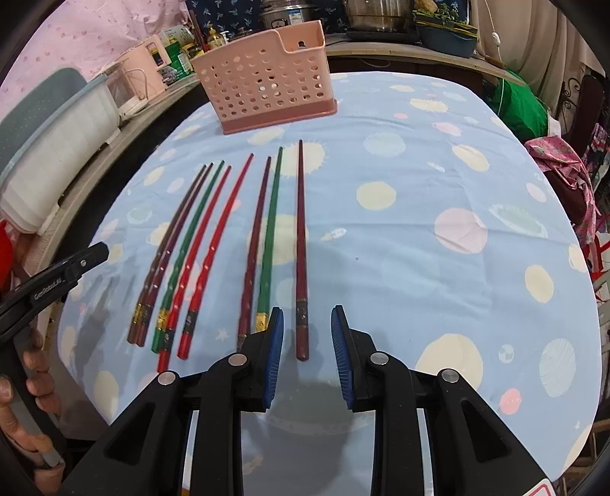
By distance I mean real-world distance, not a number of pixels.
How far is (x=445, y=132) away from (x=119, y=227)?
47.6 centimetres

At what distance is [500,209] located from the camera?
6.40 inches

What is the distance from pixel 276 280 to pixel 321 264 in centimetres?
3.6

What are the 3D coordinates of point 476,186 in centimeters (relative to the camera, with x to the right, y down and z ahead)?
(16.6, -6.8, 18.0)

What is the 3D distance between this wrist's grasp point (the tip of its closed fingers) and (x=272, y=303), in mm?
44

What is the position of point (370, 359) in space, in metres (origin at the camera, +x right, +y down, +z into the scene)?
(0.021, 0.035, 0.072)

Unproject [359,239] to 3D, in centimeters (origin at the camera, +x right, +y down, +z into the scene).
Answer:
(4.0, -1.3, 17.8)

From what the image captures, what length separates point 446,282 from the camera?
0.14m

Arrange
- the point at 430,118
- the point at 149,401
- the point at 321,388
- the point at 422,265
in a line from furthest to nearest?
the point at 430,118, the point at 422,265, the point at 321,388, the point at 149,401

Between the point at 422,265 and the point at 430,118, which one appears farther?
the point at 430,118

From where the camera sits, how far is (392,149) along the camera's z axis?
8.92 inches

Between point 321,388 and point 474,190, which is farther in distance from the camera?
point 474,190

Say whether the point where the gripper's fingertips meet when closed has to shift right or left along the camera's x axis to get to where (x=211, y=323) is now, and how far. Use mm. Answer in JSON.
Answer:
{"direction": "left", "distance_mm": 74}

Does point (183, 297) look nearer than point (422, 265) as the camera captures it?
No

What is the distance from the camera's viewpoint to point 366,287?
157mm

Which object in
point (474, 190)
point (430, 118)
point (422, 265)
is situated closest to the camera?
point (422, 265)

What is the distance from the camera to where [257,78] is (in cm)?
25.0

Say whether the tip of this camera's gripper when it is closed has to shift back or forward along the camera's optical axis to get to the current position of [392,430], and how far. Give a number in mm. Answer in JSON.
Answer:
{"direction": "back", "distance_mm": 86}

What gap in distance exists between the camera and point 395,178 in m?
0.20

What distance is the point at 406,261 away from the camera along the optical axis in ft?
0.52

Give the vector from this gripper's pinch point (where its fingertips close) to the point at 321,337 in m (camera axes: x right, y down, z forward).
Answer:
(0.009, 0.015, 0.017)

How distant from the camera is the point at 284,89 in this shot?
10.47 inches

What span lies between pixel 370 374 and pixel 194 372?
0.14 metres

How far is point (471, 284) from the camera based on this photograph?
139 mm

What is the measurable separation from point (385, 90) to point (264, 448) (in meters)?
0.50

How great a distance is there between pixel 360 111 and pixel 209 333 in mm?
330

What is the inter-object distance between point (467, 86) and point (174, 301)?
1.04 metres
